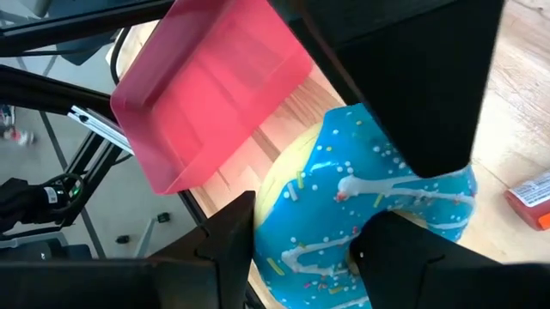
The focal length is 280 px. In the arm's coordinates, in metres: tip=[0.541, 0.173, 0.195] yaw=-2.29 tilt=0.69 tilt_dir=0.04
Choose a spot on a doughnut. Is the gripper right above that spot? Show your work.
Doughnut: at (361, 206)
Going straight down, the gripper lands at: (302, 203)
Gap right in the picture: about 0.028 m
Gap up in the picture: about 0.000 m
Picture right, in the arm's axes = (cos(yaw), sin(yaw)) = (cos(-2.29), sin(-2.29)) = (-0.659, -0.752)
Picture up, in the arm's axes = (-sin(yaw), cos(yaw)) = (0.752, -0.659)
Move = gap right * picture right + gap up * picture up = 0.028 * (-0.659, -0.752) + 0.000 * (0.752, -0.659) = (-0.018, -0.021) m
New position = tip + move = (0.541, 0.173) + (-0.018, -0.021) = (0.523, 0.152) m
Length of the move = sqrt((-0.018)^2 + (-0.021)^2) = 0.028 m
Lined up (within 0.02 m)? 0.028 >= 0.02, so no
